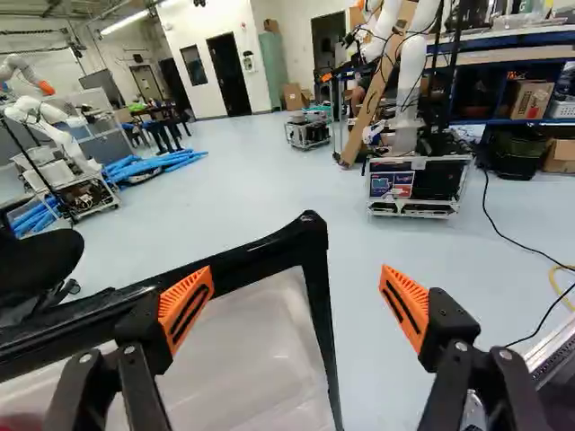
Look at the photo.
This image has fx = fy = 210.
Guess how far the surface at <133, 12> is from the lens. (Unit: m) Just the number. 5.78
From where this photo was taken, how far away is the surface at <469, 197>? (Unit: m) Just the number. 1.57
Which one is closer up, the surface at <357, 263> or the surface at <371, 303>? surface at <371, 303>
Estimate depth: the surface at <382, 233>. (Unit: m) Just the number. 1.40
